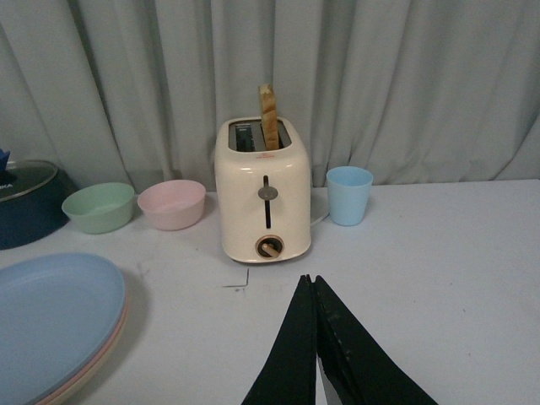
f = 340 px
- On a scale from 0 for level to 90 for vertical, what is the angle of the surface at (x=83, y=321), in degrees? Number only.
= 4
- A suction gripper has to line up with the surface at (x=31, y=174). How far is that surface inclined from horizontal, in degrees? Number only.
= 7
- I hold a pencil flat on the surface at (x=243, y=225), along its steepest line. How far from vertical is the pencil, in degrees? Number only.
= 0
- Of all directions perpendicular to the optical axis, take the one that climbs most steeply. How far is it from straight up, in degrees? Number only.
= 30
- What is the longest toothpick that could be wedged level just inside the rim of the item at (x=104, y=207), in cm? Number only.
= 10.3
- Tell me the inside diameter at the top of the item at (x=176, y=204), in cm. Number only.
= 10.5
